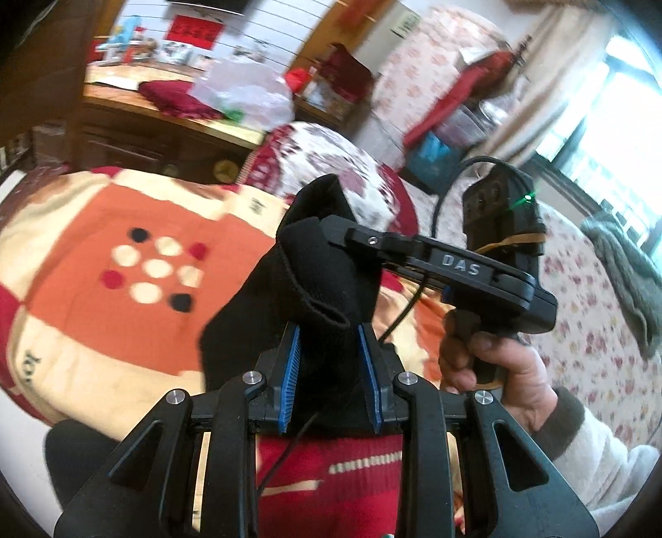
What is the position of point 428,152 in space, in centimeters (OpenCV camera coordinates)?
(44.8, -52.6, 98.5)

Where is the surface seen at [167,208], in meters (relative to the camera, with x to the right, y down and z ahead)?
(-0.246, -0.095, 0.328)

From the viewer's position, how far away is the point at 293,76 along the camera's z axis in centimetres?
127.5

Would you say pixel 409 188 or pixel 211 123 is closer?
pixel 211 123

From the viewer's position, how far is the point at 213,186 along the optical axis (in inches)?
17.17

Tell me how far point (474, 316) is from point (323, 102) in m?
1.576

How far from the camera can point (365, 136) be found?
1.502m

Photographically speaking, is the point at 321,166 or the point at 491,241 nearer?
the point at 491,241

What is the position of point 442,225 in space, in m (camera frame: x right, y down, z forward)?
(0.415, -0.162, 0.839)

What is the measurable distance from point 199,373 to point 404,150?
1.555 meters

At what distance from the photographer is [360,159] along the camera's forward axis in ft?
2.477

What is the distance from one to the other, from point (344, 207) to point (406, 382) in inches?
4.74

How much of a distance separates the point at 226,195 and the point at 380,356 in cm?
43.0

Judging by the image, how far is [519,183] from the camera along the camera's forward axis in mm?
117

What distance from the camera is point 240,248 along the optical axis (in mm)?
341

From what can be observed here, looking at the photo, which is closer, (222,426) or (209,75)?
(222,426)

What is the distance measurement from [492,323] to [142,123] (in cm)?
92.1

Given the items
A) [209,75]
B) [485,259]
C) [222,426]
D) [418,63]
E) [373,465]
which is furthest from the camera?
[418,63]

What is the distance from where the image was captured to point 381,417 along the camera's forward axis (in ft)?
0.212

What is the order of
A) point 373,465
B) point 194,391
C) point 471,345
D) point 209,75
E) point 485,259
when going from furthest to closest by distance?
point 209,75 → point 373,465 → point 194,391 → point 471,345 → point 485,259

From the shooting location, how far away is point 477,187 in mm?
167

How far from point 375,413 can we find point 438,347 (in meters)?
0.490

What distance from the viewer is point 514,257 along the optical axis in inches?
4.62
